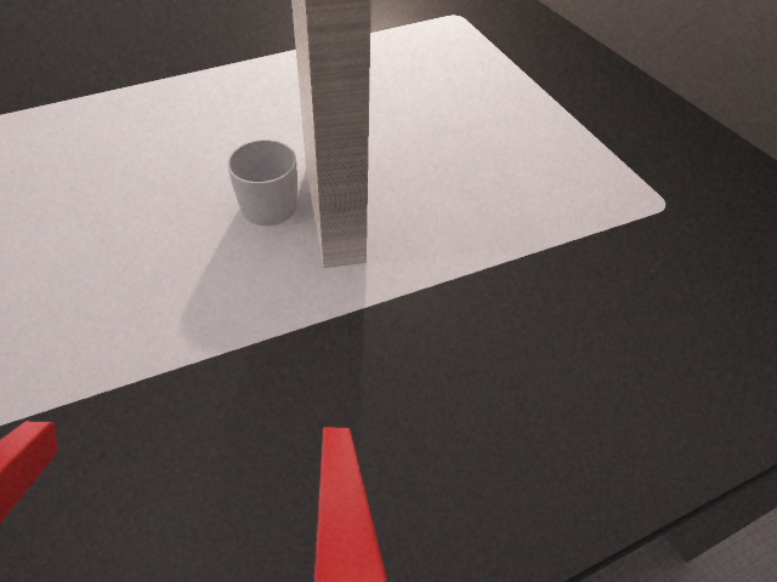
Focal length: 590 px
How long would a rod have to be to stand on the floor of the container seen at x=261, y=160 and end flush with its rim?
5.2 cm.
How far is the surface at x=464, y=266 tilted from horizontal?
0 degrees.
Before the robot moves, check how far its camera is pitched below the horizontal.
51 degrees.
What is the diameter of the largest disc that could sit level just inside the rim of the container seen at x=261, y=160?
5.6 cm.
